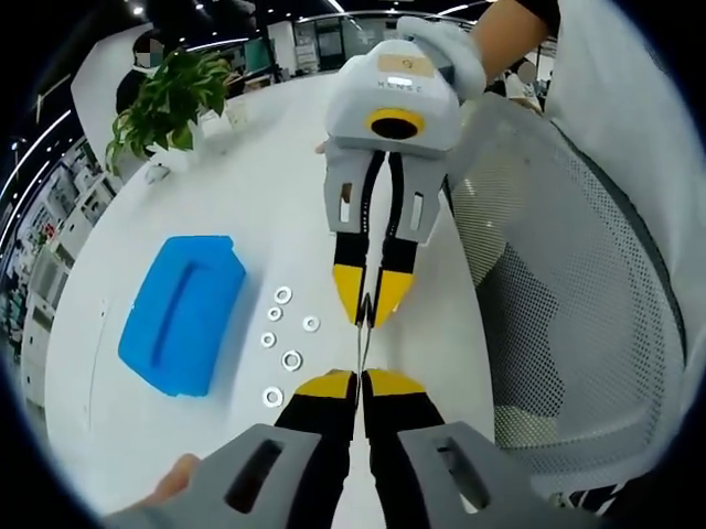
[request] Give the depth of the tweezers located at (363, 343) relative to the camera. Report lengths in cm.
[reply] 19.2 centimetres.
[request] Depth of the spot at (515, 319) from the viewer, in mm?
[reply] 205 millimetres.
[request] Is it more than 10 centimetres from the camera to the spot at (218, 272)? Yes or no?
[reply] Yes.
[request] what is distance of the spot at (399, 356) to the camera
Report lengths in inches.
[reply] 7.2 inches.
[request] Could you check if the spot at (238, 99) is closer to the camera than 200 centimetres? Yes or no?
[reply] Yes.
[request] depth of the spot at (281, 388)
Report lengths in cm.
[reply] 17.1 centimetres.
